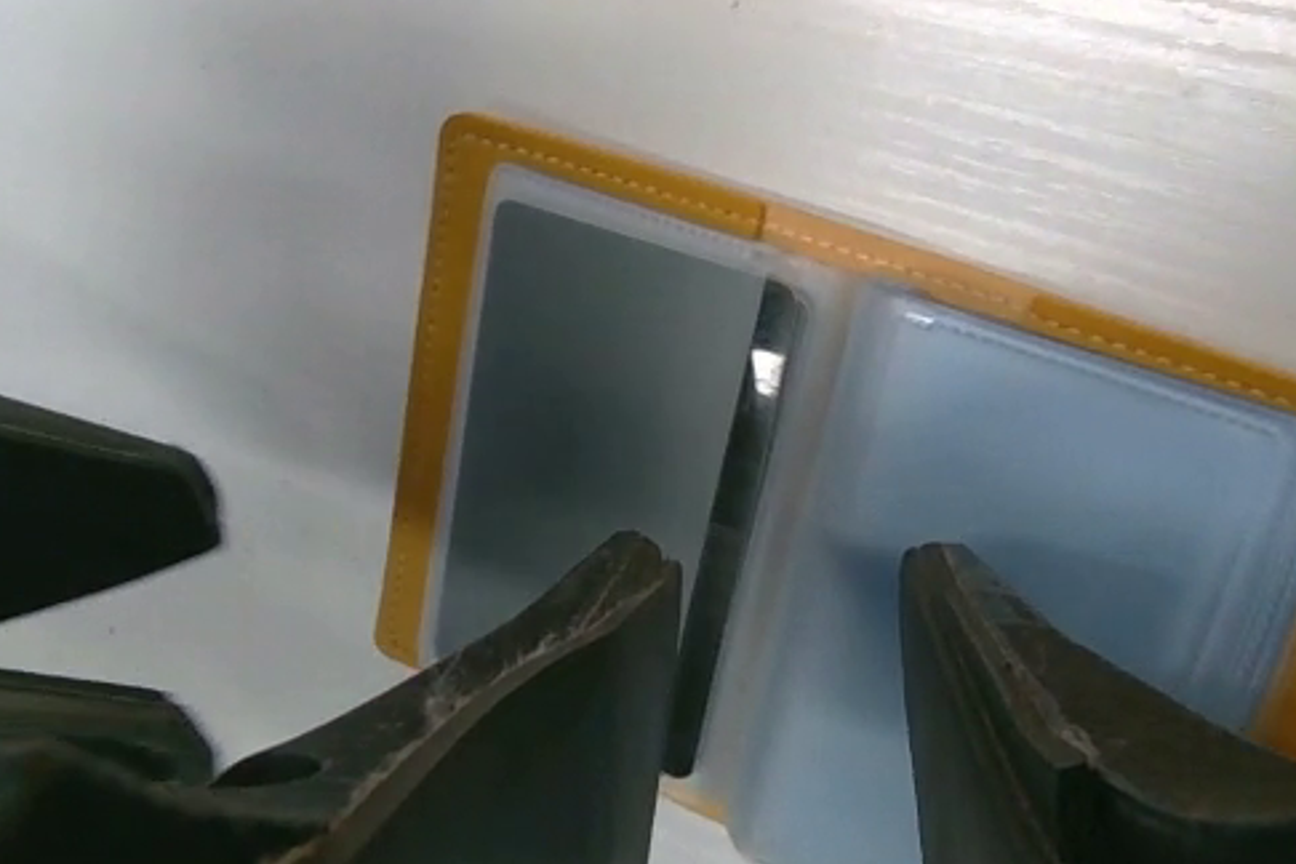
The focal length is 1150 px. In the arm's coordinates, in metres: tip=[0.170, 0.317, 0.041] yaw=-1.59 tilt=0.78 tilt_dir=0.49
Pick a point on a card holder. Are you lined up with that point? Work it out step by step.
Card holder: at (724, 377)
Where the gripper would land if lowered straight down: (865, 515)
Error right in the image ≈ -0.024 m
Error up in the image ≈ 0.020 m
Image right, in the arm's axes = (cos(yaw), sin(yaw)) = (cos(-1.59), sin(-1.59)) = (-0.019, -1.000)
Image up, in the arm's axes = (-sin(yaw), cos(yaw)) = (1.000, -0.019)
Move = error right × image right + error up × image up = -0.024 × (-0.019, -1.000) + 0.020 × (1.000, -0.019) = (0.020, 0.024) m
Target = tip + move = (0.170, 0.317) + (0.020, 0.024) = (0.190, 0.341) m
Distance to move = √(0.020² + 0.024²) = 0.031 m
Lined up (within 0.02 m)? 0.031 ≥ 0.02, so no
